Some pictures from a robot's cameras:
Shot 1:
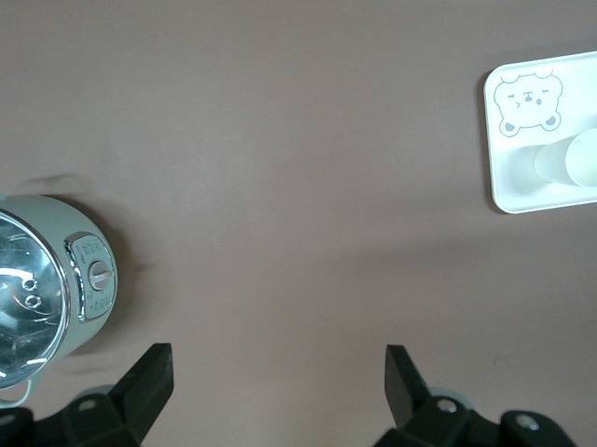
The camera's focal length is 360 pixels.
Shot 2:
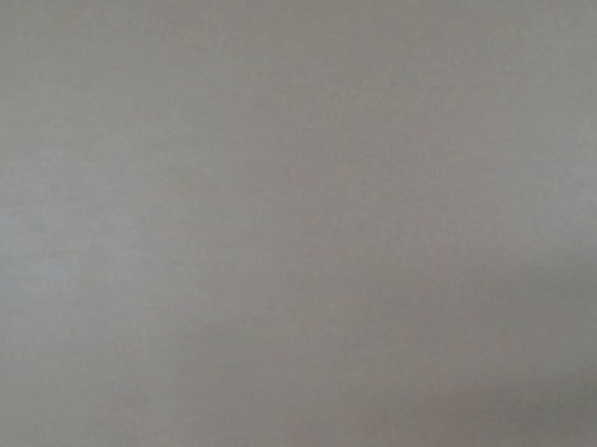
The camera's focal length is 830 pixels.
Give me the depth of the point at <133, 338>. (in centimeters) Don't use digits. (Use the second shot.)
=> fifty-four centimetres
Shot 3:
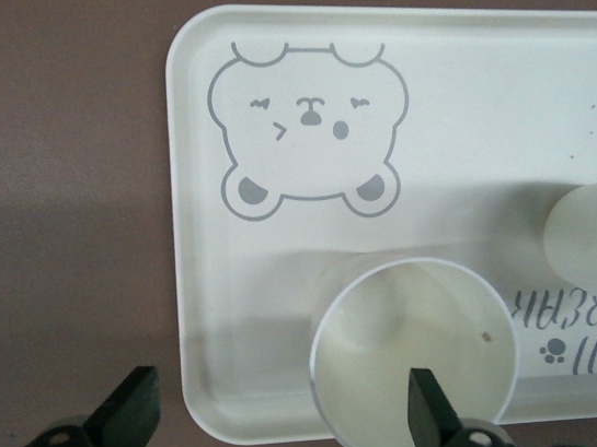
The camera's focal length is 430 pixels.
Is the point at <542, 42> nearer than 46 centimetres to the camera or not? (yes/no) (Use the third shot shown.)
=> yes
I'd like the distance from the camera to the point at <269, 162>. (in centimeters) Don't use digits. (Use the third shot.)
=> twenty-two centimetres
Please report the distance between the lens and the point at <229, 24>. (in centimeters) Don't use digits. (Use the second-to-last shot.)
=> fifty-five centimetres
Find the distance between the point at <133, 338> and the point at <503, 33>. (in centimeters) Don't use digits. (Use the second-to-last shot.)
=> thirty-one centimetres
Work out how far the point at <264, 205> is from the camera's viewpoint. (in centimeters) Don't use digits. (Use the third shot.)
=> twenty-two centimetres
